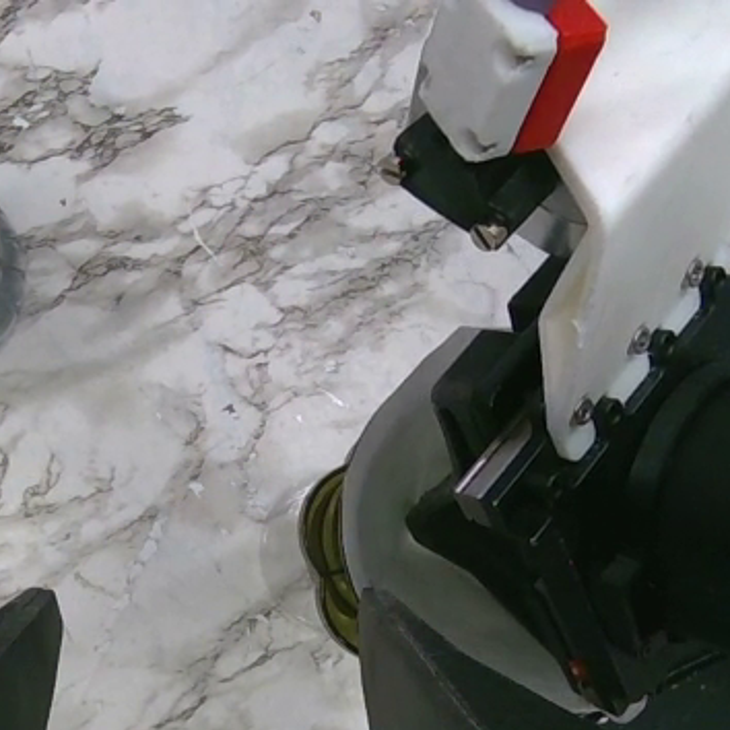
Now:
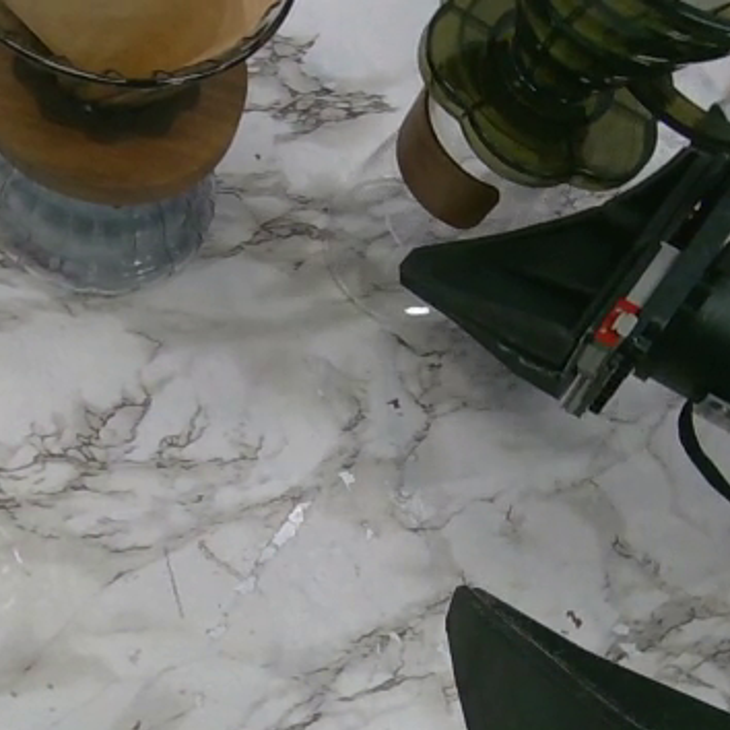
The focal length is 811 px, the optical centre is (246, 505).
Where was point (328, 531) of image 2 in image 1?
[187, 538]
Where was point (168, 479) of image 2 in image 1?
[36, 525]
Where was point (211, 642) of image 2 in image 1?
[100, 656]
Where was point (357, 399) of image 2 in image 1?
[194, 412]
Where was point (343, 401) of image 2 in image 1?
[181, 417]
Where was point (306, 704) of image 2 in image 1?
[192, 691]
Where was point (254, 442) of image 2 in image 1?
[107, 474]
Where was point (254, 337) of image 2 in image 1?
[90, 378]
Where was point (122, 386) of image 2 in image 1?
out of view
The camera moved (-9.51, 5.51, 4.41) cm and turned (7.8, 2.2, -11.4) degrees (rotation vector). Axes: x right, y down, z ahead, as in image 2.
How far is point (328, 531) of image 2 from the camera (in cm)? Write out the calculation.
Same point in image 1: (187, 538)
Lens distortion: small
Without the rotation = (187, 538) rotated by (-7.8, -2.2, 11.4) degrees = (138, 634)
Parallax in x = 138 − 328 = -190 px
Pixels from centre = 138 − 246 = -108 px
Depth = (focal length × move right − pixels from centre × move ahead) / parallax = (811 × (-9.51) − (-108) × 4.41) / (-190) = (-7712.61 − (-476.28)) / (-190) = -7236.33 / (-190) = 38.1 cm
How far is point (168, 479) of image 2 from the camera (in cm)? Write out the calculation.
Same point in image 1: (36, 525)
Lens distortion: small
Without the rotation = (36, 525) rotated by (-7.8, -2.2, 11.4) degrees = (-10, 590)
Parallax in x = -10 − 168 = -178 px
Pixels from centre = -10 − 246 = -256 px
Depth = (focal length × move right − pixels from centre × move ahead) / parallax = (811 × (-9.51) − (-256) × 4.41) / (-178) = (-7712.61 − (-1128.96)) / (-178) = -6583.65 / (-178) = 37.0 cm
